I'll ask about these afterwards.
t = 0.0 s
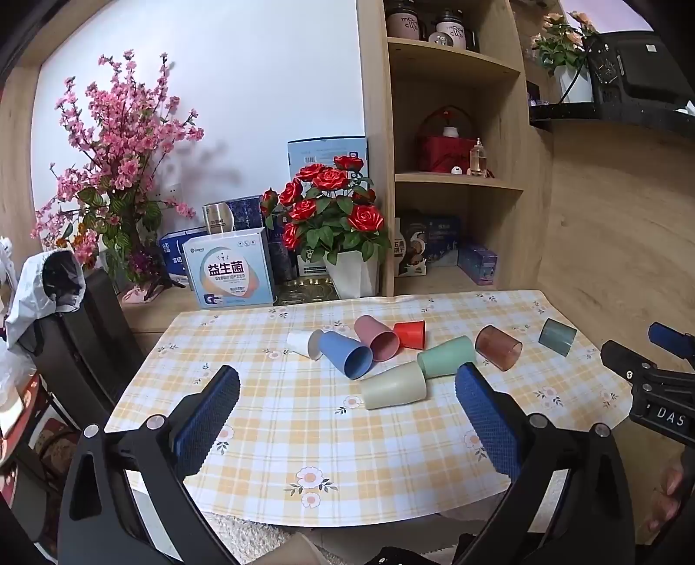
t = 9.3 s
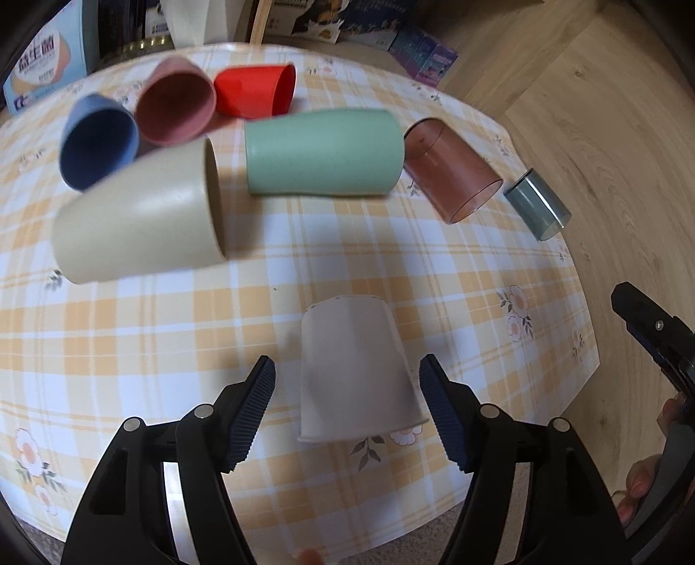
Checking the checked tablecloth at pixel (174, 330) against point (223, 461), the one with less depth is point (223, 461).
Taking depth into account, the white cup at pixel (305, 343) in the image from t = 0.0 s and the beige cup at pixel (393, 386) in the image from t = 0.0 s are 20.7 cm apart.
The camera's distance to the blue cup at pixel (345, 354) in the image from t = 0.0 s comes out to 48.5 cm.
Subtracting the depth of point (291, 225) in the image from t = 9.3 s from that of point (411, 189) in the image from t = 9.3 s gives 6.2 cm.
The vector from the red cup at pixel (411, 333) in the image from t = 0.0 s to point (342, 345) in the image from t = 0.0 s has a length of 15.6 cm.
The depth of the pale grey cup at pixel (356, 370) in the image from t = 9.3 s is 11.2 cm.
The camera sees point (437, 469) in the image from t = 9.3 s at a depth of 15.7 cm.
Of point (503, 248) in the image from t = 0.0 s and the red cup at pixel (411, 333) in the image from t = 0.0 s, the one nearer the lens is the red cup at pixel (411, 333) in the image from t = 0.0 s.
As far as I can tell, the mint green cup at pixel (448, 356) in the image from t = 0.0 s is 47.2 cm from the camera.
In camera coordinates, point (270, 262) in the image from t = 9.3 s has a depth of 17.1 cm.
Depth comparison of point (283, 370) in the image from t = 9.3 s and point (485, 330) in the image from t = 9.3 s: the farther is point (485, 330) in the image from t = 9.3 s.
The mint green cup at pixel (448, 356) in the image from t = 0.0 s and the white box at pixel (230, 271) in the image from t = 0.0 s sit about 67.0 cm from each other.
